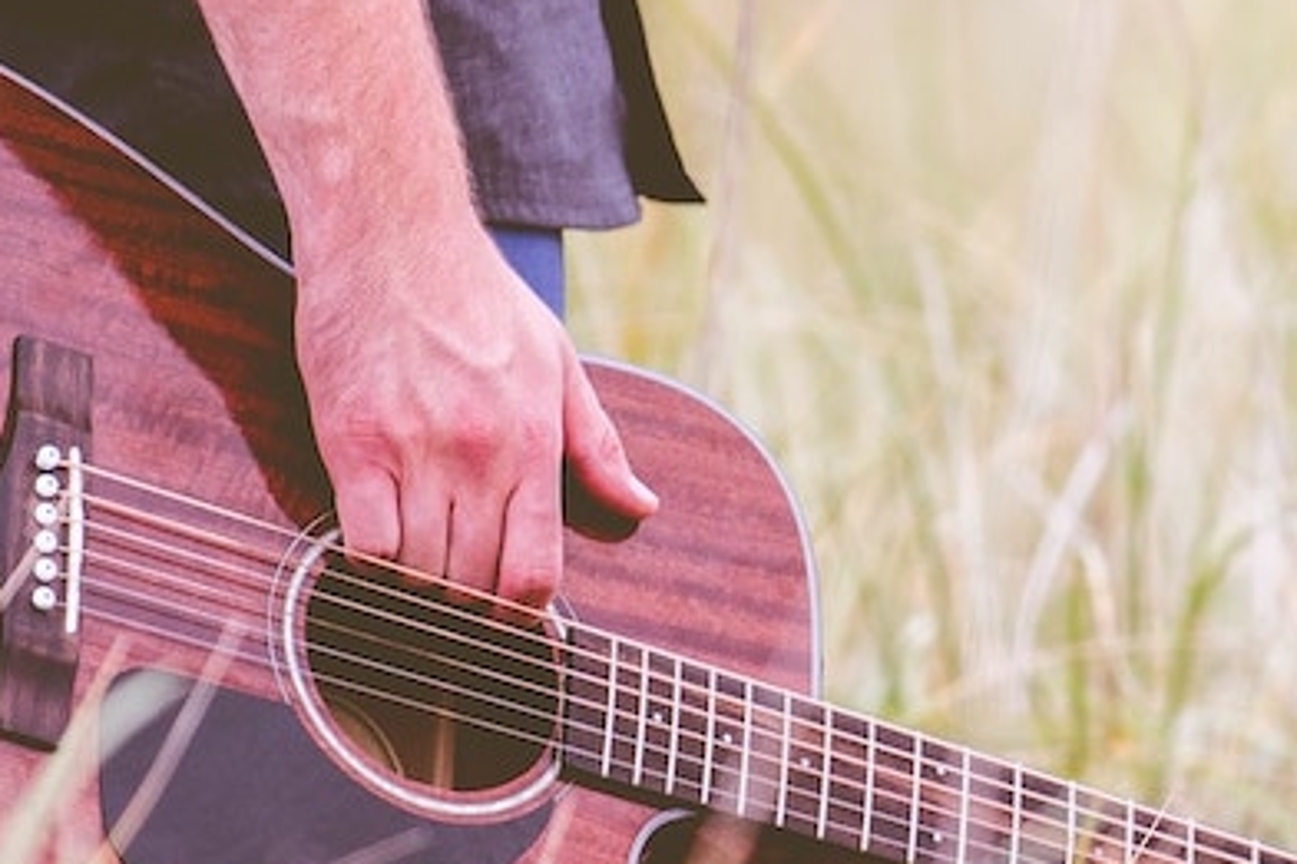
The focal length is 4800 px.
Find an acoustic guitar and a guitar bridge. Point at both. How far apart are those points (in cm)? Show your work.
Acoustic guitar: at (143, 700), depth ≈ 171.4 cm
Guitar bridge: at (38, 544), depth ≈ 170.7 cm
Difference in the image plane ≈ 6.7 cm
Depth difference = 171.4 - 170.7 = 0.7 cm
Distance = sqrt(difference in the image plane^2 + depth difference^2) = sqrt(6.7^2 + 0.7^2) = 6.7 cm
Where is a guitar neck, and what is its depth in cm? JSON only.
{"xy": [1116, 862], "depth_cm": 186.4}
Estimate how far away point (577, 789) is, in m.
1.82
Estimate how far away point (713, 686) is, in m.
1.84
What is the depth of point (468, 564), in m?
1.76
